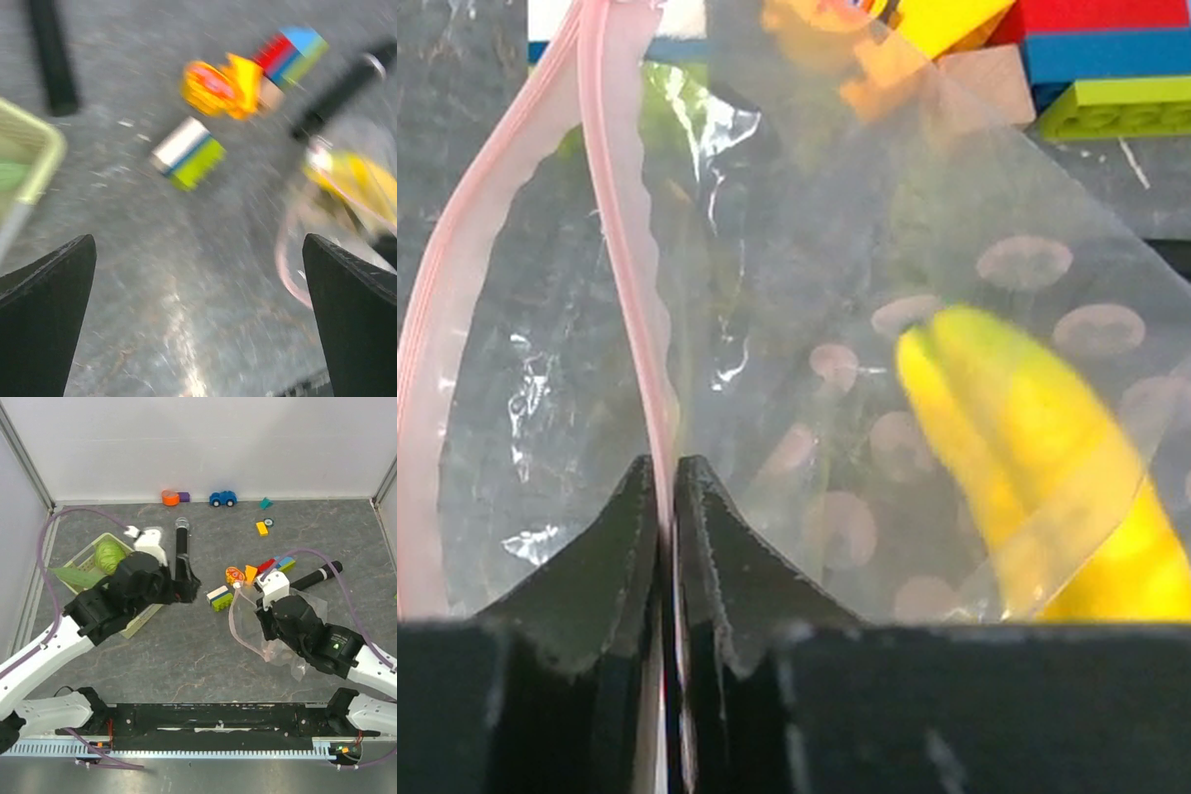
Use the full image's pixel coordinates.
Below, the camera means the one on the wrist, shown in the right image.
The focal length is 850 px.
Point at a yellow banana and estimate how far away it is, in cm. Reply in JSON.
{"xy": [1048, 471], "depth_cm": 30.1}
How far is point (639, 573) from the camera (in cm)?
9.3
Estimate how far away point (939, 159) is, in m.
0.32
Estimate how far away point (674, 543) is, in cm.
10.7
